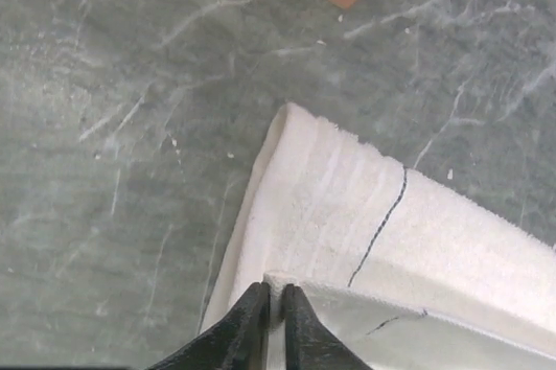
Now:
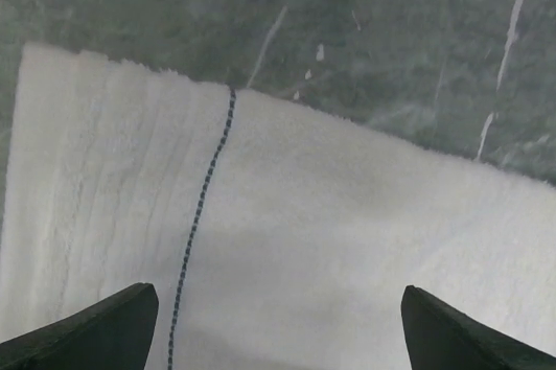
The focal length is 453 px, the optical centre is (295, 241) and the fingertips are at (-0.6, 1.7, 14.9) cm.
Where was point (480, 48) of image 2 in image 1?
[546, 195]
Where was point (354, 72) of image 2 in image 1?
[470, 192]
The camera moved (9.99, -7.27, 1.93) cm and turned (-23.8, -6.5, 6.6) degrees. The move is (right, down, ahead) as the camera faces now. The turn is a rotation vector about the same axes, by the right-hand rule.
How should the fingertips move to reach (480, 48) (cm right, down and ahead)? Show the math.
Match in image 1: (546, 195)
Lens distortion: small
Without the rotation = (546, 195) rotated by (23.8, 6.5, -6.6) degrees = (648, -72)
Parallax in x = 648 - 480 = 168 px
Pixels from centre = 648 - 295 = 353 px
Depth = (focal length · move right - pixels from centre · move ahead) / parallax = (453 · 9.99 - 353 · 1.93) / 168 = (4525.47 - 681.29) / 168 = 3844.18 / 168 = 22.9 cm
Right of the camera = (x - centre x) · depth / focal length = (480 - 295) · 22.9 / 453 = 9.4 cm
Down from the camera = (y - centre y) · depth / focal length = (48 - 241) · 22.9 / 453 = -9.8 cm
Offset = (right, down, depth) - fingertips = (9.4, -9.8, 22.9) - (-0.6, 1.7, 14.9) = (10.0, -11.5, 8.0) cm
Between the fingers? no
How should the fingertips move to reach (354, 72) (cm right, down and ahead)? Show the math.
Match in image 1: (470, 192)
Lens distortion: small
Without the rotation = (470, 192) rotated by (23.8, 6.5, -6.6) degrees = (547, -60)
Parallax in x = 547 - 354 = 193 px
Pixels from centre = 547 - 295 = 252 px
Depth = (focal length · move right - pixels from centre · move ahead) / parallax = (453 · 9.99 - 252 · 1.93) / 193 = (4525.47 - 486.36) / 193 = 4039.11 / 193 = 20.9 cm
Right of the camera = (x - centre x) · depth / focal length = (354 - 295) · 20.9 / 453 = 2.7 cm
Down from the camera = (y - centre y) · depth / focal length = (72 - 241) · 20.9 / 453 = -7.8 cm
Offset = (right, down, depth) - fingertips = (2.7, -7.8, 20.9) - (-0.6, 1.7, 14.9) = (3.3, -9.5, 6.0) cm
Between the fingers? no
